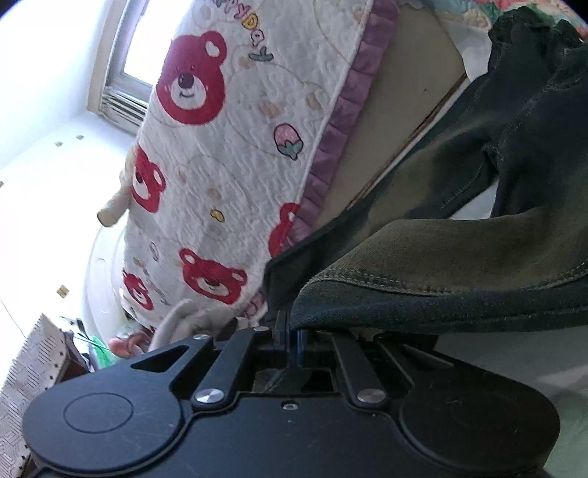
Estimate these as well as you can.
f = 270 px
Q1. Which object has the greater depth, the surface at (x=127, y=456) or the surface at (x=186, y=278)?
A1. Farther: the surface at (x=186, y=278)

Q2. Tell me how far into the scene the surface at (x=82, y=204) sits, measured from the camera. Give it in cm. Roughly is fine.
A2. Close to 177 cm.

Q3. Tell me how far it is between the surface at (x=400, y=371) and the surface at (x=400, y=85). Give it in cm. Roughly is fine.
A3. 52 cm or so.

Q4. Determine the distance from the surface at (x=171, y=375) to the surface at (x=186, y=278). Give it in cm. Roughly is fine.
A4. Just about 91 cm.

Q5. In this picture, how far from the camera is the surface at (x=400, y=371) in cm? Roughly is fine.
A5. Looks like 7 cm.

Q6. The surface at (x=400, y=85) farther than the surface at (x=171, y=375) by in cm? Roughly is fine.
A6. Close to 35 cm.

